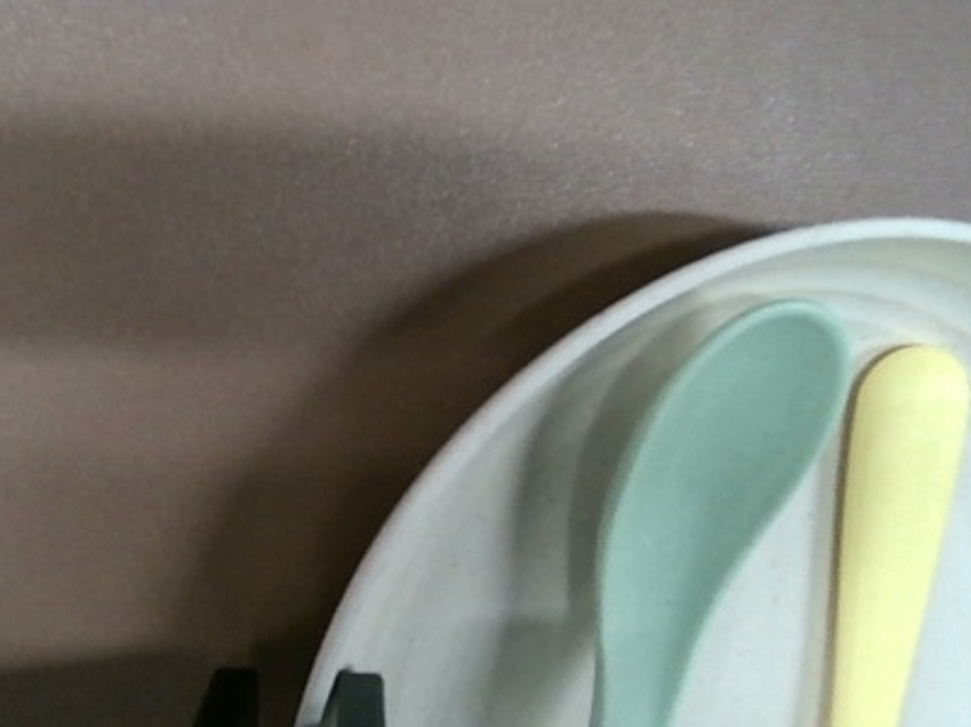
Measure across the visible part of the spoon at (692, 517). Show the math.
Physical span ≈ 8.3 cm
Opposite edges: (591, 725), (796, 306)
Span in the image = √((796 − 591)² + (725 − 306)²) = 466 px
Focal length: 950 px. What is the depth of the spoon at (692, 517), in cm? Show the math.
Distance from the camera = focal length × physical span / span in the image = 950 × 8.3 / 466 = 16.9 cm
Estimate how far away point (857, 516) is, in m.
0.186
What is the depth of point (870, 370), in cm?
17.8
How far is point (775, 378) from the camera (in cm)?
15.9
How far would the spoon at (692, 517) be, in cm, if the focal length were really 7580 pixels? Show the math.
Distance from the camera = focal length × physical span / span in the image = 7580 × 8.3 / 466 = 135.0 cm
